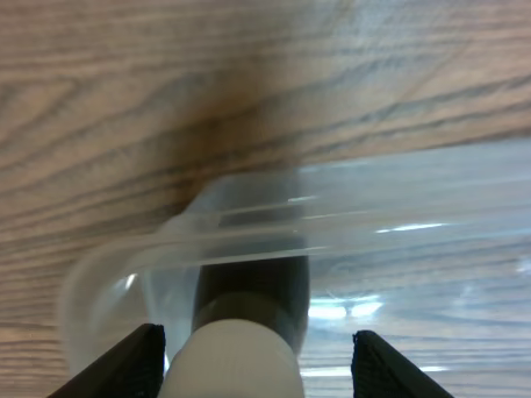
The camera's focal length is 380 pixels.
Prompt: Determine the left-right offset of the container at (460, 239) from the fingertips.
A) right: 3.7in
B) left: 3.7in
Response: A) right: 3.7in

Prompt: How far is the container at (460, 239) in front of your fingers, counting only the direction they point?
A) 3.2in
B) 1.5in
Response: A) 3.2in

